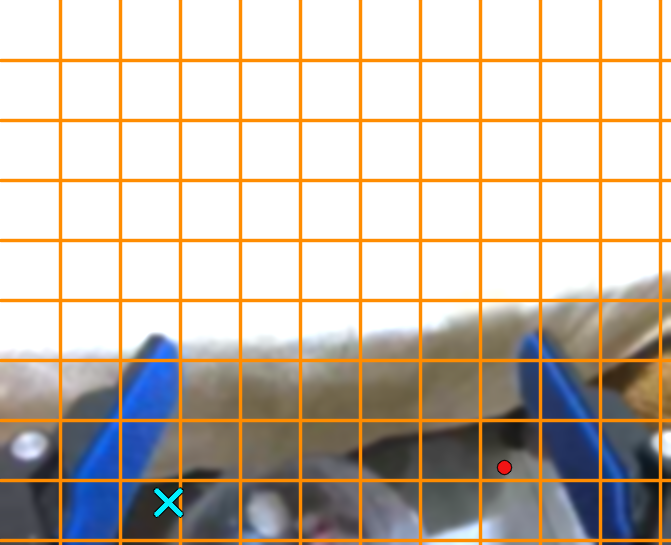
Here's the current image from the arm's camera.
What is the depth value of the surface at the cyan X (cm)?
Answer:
~53.9 cm
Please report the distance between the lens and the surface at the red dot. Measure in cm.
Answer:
~68.1 cm
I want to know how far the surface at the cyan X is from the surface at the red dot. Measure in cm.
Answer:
~45.1 cm
